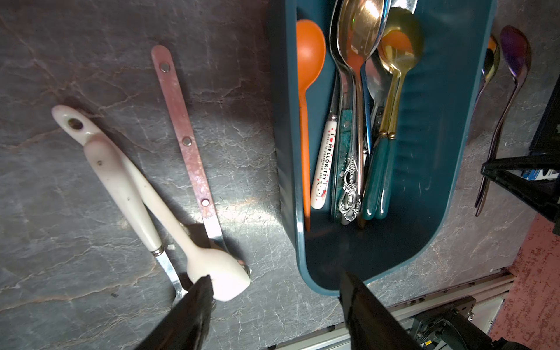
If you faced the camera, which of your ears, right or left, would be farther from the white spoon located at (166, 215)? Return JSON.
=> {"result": "left"}
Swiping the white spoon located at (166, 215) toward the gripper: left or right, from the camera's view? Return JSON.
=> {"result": "right"}
